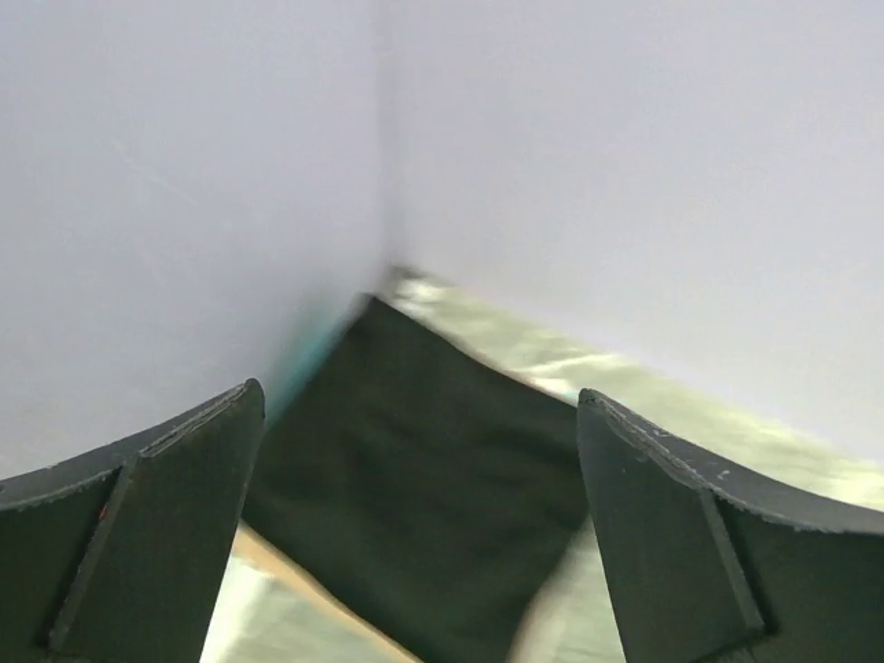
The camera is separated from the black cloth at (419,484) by 15.7 inches.
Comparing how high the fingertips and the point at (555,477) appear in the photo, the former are higher.
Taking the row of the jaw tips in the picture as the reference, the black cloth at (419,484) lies below it.
